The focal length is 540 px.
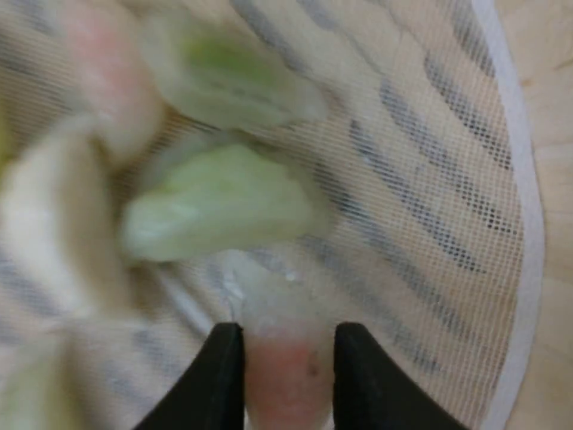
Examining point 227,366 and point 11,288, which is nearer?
point 227,366

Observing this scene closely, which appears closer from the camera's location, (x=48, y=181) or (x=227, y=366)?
(x=227, y=366)

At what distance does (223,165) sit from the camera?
0.445 ft

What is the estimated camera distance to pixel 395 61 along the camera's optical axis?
0.16m

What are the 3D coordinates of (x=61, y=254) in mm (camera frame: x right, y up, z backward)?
(-54, -9, -126)

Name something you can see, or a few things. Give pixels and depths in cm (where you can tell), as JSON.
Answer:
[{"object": "pinkish-orange dumpling", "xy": [287, 373]}, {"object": "green dumpling", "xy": [222, 203], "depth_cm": 13.3}]

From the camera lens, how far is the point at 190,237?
134mm

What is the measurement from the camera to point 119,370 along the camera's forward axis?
15.1 cm

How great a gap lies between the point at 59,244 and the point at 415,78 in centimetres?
10.6

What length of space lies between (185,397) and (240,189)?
0.06 m

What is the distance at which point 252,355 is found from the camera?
111 mm

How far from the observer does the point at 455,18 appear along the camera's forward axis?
0.16 meters

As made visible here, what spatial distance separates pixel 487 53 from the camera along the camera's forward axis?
159mm

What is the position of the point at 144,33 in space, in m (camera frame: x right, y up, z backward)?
(-0.036, 0.046, -0.135)

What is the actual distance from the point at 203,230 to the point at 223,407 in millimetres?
56

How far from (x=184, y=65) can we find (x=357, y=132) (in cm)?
5.2

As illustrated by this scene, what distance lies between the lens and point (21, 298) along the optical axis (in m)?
0.14
